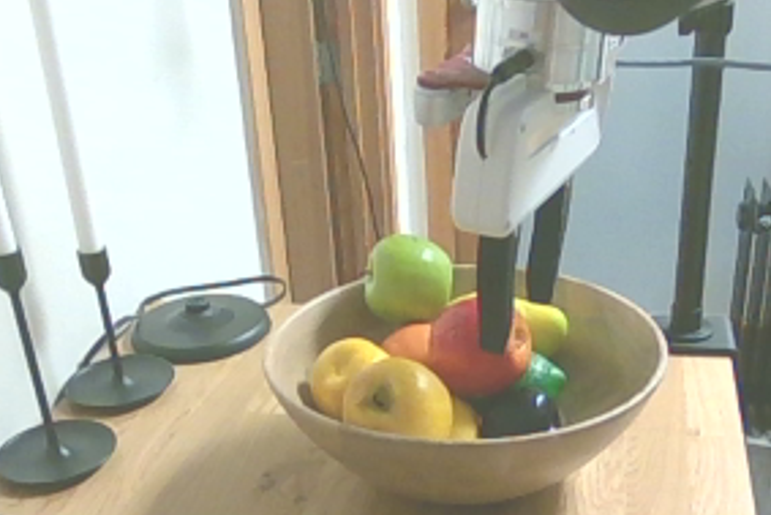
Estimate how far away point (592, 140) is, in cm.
74.5
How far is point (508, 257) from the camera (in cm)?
66.6
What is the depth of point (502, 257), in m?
0.668
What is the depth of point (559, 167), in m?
0.688
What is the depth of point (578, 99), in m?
0.651
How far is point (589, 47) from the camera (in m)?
0.621
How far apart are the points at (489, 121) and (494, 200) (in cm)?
4.4
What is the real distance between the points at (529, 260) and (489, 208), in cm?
16.5
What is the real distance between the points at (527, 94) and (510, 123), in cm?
3.4
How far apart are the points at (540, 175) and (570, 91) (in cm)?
5.2
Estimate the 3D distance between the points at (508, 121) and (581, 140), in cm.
14.2
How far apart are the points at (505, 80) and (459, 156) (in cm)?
4.8
